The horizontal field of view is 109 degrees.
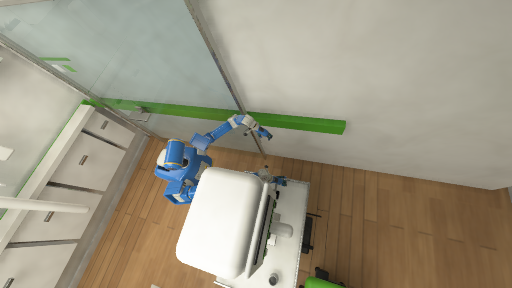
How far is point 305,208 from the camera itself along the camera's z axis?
1473 millimetres

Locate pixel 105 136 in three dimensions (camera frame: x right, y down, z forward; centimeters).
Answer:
(-199.6, -9.9, 243.9)

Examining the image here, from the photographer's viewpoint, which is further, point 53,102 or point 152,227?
point 152,227

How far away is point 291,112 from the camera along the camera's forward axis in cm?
155.4

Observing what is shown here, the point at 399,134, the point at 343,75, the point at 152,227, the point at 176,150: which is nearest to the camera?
the point at 343,75

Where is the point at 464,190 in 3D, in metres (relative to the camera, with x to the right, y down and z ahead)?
(2.326, 0.519, 2.052)

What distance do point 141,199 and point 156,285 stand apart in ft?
3.884

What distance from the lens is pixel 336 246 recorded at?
2.088 meters

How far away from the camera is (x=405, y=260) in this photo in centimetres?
191.7

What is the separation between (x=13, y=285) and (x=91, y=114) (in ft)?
6.050

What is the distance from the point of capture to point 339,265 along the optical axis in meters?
2.013

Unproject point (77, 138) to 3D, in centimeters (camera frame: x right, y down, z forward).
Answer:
(-208.7, -6.4, 215.0)

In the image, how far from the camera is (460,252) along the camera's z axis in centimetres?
185.4

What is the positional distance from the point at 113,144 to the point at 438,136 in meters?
3.735

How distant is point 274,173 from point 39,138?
8.935 feet

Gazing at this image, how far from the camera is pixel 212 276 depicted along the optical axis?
2.223 meters

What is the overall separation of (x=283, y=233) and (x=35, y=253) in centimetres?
270.4

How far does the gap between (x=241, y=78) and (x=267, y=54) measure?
0.994 ft

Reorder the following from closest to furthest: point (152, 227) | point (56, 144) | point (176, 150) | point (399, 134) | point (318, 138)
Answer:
point (176, 150), point (399, 134), point (318, 138), point (56, 144), point (152, 227)

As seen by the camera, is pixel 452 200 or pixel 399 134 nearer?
pixel 399 134

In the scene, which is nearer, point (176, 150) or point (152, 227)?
point (176, 150)

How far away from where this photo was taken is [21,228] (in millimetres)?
1817

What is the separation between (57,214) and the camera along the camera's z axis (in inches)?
81.54
